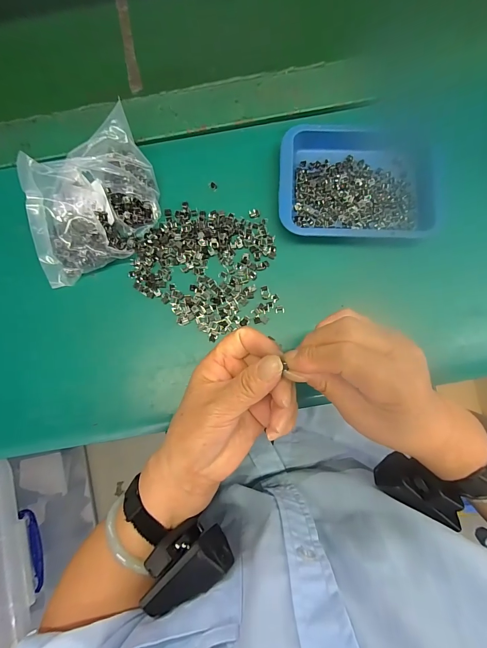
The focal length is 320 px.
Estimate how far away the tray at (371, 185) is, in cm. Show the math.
Opposite edges: (279, 181), (437, 181)
Real size ≈ 16.0 cm
Size in the image = 437 - 279 = 158 px
Depth = focal length × real size / size in the image = 320 × 16.0 / 158 = 32.4 cm
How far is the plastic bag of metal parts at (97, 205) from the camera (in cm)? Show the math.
Opposite edges: (20, 151), (80, 277)
Real size ≈ 13.1 cm
Size in the image = √((80 - 20)² + (277 - 151)²) = 140 px
Depth = focal length × real size / size in the image = 320 × 13.1 / 140 = 29.9 cm
